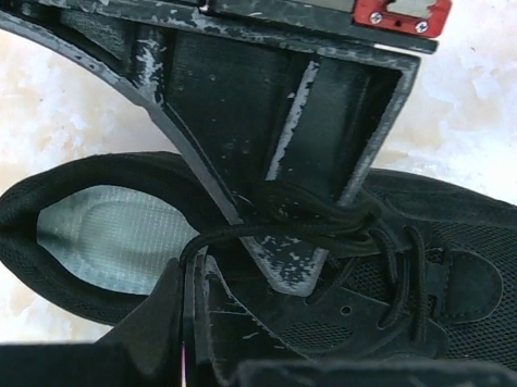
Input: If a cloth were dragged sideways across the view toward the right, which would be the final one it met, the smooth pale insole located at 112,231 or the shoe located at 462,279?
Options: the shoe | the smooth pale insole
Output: the shoe
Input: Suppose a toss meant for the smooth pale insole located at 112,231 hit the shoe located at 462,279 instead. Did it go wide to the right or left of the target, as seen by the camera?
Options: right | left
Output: right
